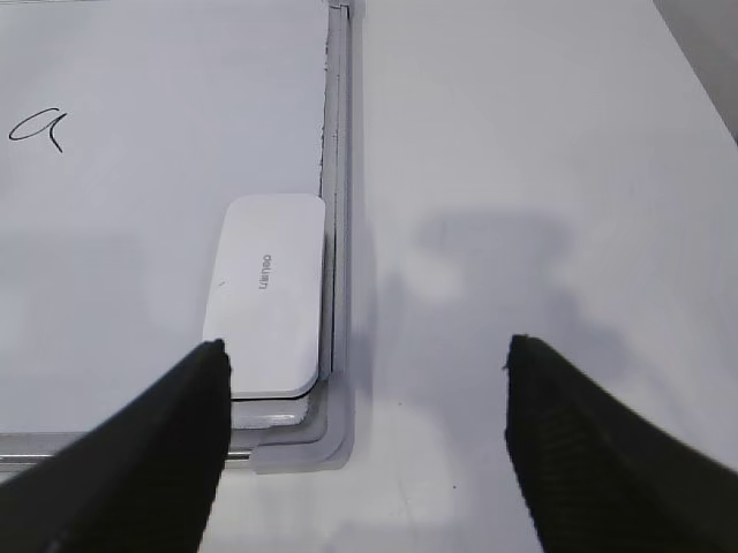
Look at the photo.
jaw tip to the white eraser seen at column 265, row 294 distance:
19 cm
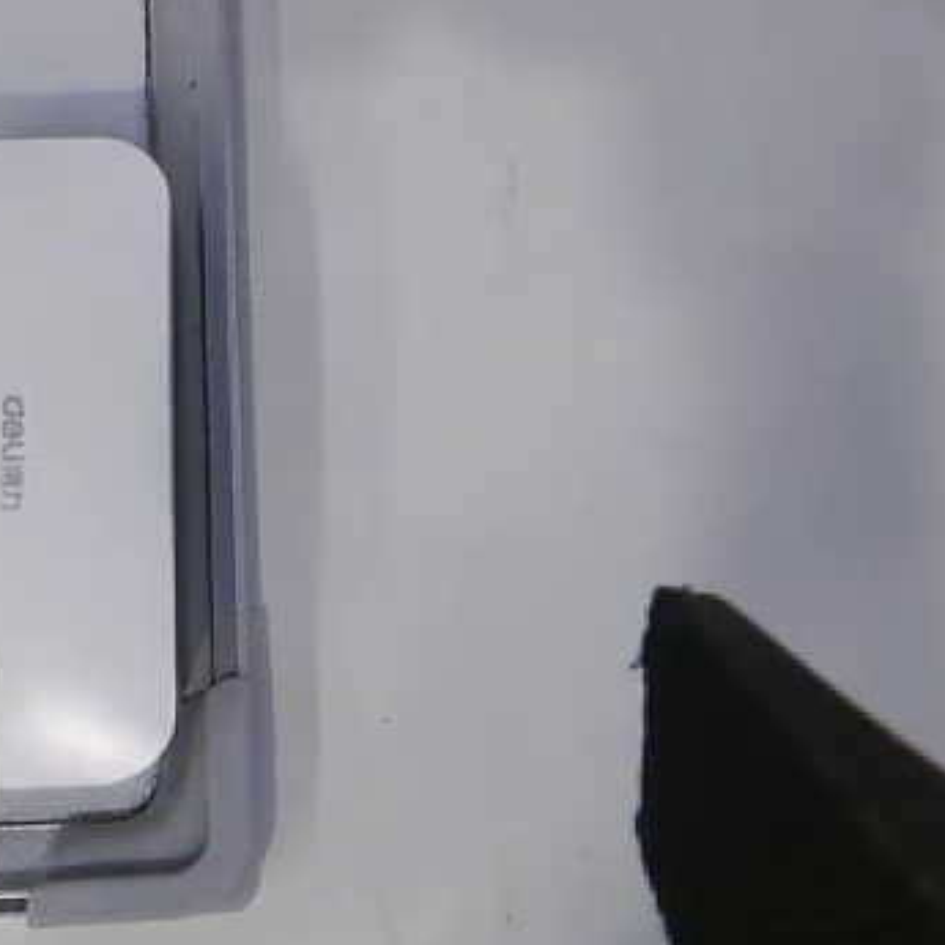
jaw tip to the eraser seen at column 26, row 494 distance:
15 cm
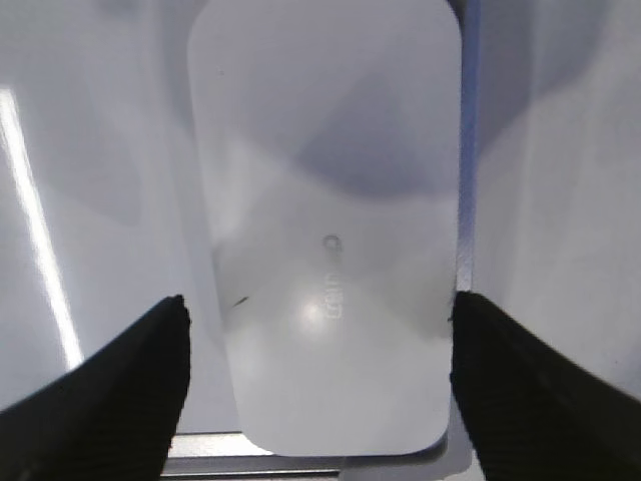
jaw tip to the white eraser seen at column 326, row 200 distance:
3 cm
